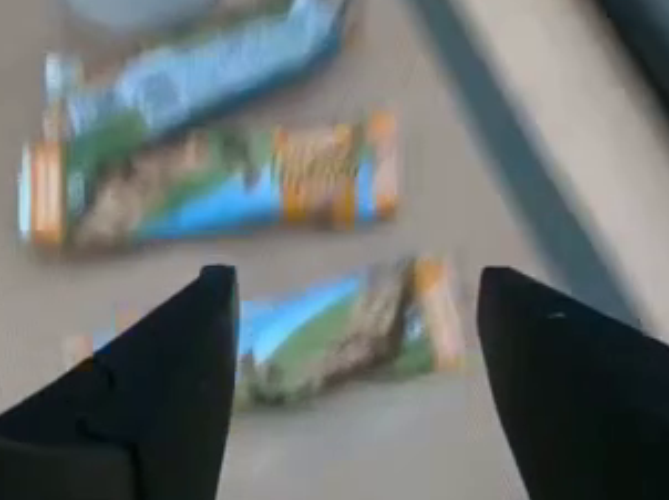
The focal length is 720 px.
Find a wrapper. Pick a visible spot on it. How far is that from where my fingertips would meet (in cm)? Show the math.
Where the fingertips would meet: pixel (362, 297), depth ~ 10.9 cm
Wrapper: pixel (231, 178), depth ~ 25.7 cm
Forward = object depth - fingertip depth = 25.7 - 10.9 = 14.8 cm
Right of the fingertips ~ -3.2 cm
Down from the fingertips ~ -1.7 cm
Total distance = sqrt(forward**2 + right**2 + down**2) = sqrt(14.8**2 + (-3.2)**2 + (-1.7)**2) = 15.2 cm
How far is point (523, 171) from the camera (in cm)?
29.6
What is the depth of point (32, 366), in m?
0.243
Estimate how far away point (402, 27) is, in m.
0.324
